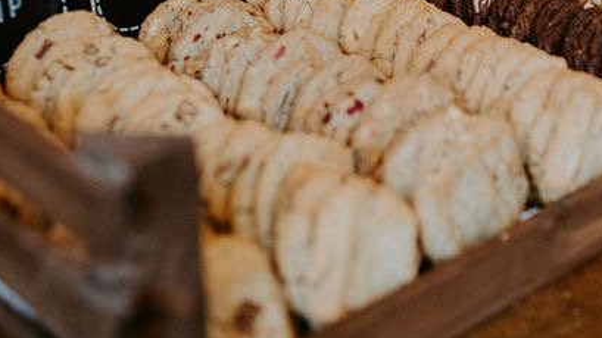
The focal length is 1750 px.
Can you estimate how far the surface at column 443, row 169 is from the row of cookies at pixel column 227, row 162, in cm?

12 centimeters

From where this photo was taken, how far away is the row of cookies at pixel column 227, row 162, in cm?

96 centimeters

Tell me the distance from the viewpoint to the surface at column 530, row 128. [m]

1.00 meters

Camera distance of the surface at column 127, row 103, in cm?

99 centimeters

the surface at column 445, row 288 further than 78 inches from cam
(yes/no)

no

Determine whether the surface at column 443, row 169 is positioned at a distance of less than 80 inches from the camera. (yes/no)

yes

